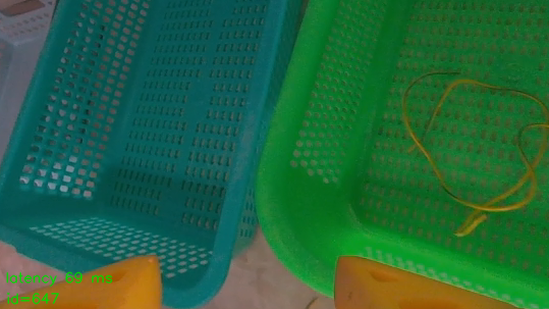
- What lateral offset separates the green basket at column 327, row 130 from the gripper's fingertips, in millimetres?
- right 61 millimeters
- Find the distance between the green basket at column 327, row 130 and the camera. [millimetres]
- 299 millimeters
